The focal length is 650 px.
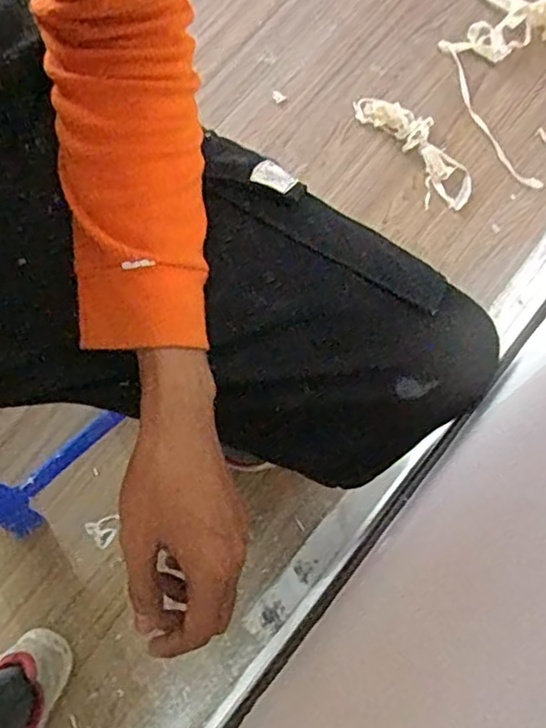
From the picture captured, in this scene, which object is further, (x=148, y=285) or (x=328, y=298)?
(x=328, y=298)

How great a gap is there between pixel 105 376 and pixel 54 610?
0.555m

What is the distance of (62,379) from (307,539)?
1.835 feet

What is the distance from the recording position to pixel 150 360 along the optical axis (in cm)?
40.1

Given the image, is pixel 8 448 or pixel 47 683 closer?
pixel 47 683

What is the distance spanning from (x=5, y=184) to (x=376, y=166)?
0.766 meters

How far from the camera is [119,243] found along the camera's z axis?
40.1cm

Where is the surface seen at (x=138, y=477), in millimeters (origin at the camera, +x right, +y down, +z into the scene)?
(-82, 69, 393)

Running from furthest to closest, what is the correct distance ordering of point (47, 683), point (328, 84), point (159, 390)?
point (328, 84) > point (47, 683) > point (159, 390)

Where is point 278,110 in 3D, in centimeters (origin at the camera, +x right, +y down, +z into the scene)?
(0.9, -43.7, 113.8)

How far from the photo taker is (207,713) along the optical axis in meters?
0.870

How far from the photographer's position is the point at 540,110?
111.3cm

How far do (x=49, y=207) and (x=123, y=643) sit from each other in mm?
646

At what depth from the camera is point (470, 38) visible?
3.719ft

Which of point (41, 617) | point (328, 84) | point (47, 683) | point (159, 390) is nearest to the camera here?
point (159, 390)

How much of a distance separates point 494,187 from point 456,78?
0.679 ft

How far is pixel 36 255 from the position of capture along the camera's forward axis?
48.6 centimetres

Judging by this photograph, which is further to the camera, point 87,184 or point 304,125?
point 304,125

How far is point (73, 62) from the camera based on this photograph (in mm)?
422

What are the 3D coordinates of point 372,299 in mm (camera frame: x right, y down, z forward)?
(68, -44, 447)

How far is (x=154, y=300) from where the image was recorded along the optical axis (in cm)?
40.0

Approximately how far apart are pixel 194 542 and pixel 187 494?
0.028 meters

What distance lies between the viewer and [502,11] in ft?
3.710
